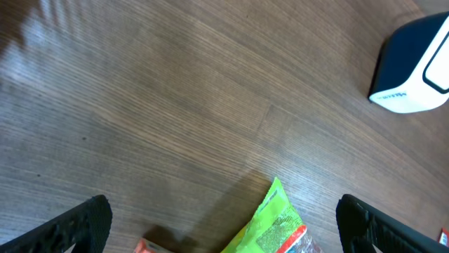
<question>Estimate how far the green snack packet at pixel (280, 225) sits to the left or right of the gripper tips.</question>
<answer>Maybe 2.6 in right.</answer>
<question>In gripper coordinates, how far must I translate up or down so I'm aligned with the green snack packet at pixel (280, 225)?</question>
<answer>You'd move 5.7 in down.</answer>
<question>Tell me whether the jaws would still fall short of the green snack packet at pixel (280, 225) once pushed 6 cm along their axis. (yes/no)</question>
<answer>yes</answer>
